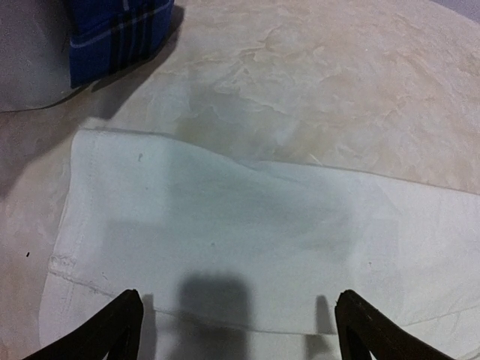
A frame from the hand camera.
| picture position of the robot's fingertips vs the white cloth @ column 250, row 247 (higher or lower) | lower |
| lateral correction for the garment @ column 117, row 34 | left |
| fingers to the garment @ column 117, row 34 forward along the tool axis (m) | 0.093 |
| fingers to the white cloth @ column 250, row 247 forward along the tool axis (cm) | 4.7 |
